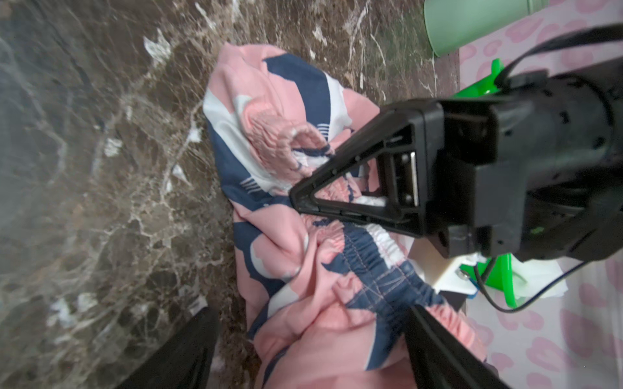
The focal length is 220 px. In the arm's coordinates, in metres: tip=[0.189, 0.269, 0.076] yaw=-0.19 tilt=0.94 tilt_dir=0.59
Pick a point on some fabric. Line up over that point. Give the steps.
Fabric: pixel (329, 282)
Spot straight below the gripper: (293, 311)
Offset right in the picture: about 0.014 m
Offset up in the picture: about 0.013 m
Picture right, in the arm's axes = (cos(yaw), sin(yaw)) = (cos(-0.19), sin(-0.19)) = (0.982, -0.189)
Picture up, in the arm's axes = (-sin(yaw), cos(yaw)) = (0.189, 0.982)
Move = offset right * picture right + offset up * picture up = 0.014 * (0.982, -0.189) + 0.013 * (0.189, 0.982) = (0.016, 0.010) m
Goal = tip + move = (0.189, 0.269) + (0.016, 0.010) = (0.205, 0.279) m
Length of the move = sqrt(0.016^2 + 0.010^2) = 0.019 m
Lined up before the move (within 0.02 m)? 0.019 < 0.02, so yes
